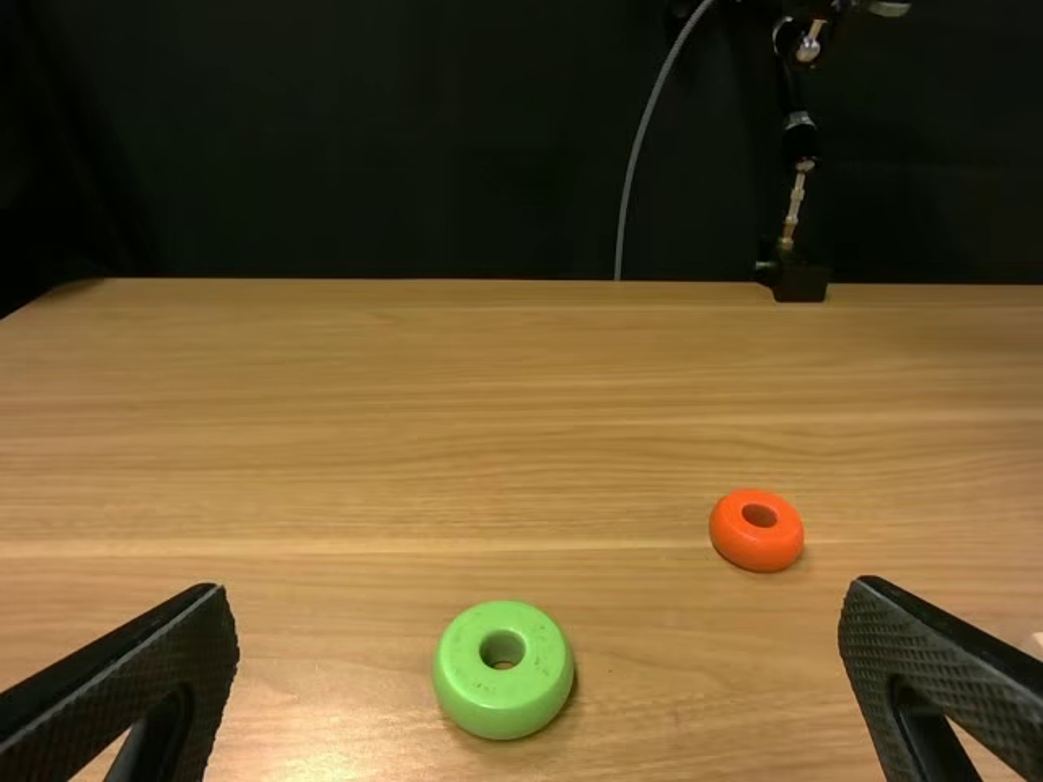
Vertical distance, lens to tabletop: 22.4 centimeters
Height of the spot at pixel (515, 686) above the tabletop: 2.0 centimeters
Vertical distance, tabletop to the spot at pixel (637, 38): 20.5 centimeters
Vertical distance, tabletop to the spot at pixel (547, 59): 18.6 centimeters
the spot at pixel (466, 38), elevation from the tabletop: 20.2 centimeters
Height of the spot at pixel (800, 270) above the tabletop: 3.0 centimeters
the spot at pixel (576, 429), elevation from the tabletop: 0.0 centimeters
